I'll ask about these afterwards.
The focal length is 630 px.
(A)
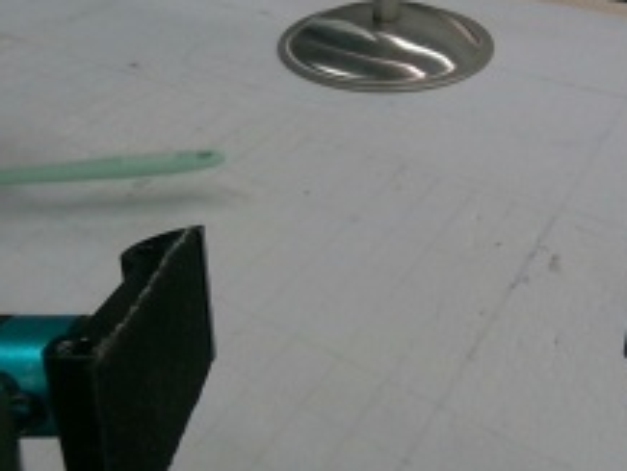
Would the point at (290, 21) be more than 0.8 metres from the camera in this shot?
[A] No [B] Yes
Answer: [A]
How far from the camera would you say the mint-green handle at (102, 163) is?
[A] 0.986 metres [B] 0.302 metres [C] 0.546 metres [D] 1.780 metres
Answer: [B]
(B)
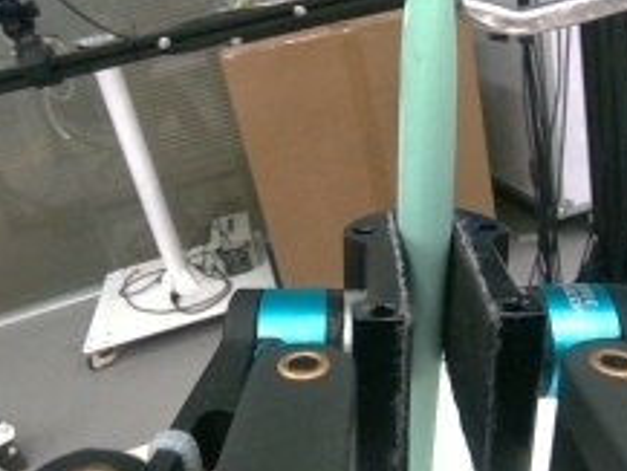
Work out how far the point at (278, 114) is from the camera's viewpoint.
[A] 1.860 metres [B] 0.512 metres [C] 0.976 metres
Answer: [A]
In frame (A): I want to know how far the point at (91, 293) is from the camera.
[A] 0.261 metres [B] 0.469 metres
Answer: [A]
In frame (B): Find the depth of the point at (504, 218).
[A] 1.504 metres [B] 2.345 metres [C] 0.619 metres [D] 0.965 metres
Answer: [B]
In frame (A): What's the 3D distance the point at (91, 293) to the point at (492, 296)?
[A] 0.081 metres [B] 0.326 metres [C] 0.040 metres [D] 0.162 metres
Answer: [D]
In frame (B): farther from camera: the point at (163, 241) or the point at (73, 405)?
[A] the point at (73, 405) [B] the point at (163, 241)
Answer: [B]
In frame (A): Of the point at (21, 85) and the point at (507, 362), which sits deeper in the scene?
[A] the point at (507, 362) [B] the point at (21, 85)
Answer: [B]
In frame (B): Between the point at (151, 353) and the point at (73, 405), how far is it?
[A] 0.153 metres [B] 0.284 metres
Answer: [B]
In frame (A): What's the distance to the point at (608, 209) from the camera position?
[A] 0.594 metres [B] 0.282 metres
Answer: [B]
